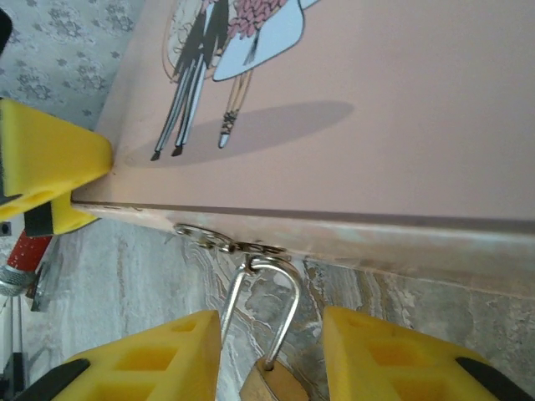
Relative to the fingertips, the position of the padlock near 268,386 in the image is lower.
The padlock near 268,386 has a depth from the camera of 4.9 inches.
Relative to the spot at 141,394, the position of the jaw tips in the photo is higher.
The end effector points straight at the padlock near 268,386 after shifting 0.0 inches to the left and 1.8 inches down.
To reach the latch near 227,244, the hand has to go left.
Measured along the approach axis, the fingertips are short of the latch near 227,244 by 0.6 inches.
